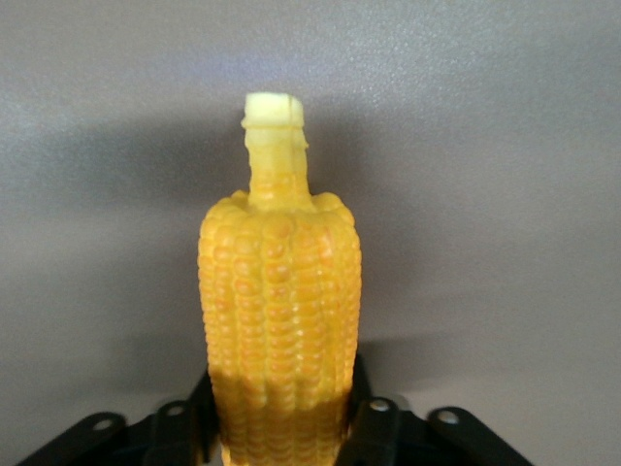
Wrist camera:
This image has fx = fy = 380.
Distance of the spot at (80, 176) from the lens? 0.132m.
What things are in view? A yellow toy-like ear of corn and black gripper fingers are in view against a plain grey surface.
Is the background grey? Yes, it's grey.
please estimate depth for the corn at pixel (282, 292) 0.104m.
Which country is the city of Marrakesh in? Marrakesh is in Morocco.
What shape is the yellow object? It has a bumpy, rounded body that narrows to a thin neck at the top.
Need the farther of the spot at (121, 74) and the spot at (473, 349) from the camera. The spot at (473, 349).
Tell me how far into the scene the spot at (105, 382) sits, measured from the camera. 0.160m.
